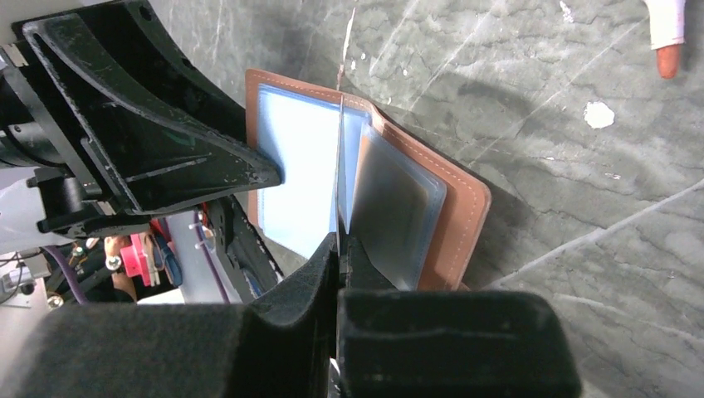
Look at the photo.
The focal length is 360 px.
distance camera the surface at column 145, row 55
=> Around 193 mm
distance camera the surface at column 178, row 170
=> Around 204 mm
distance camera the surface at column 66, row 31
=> Around 155 mm
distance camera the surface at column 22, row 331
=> Around 808 mm
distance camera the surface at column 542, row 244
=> Around 118 mm
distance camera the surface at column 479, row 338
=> Around 31 mm
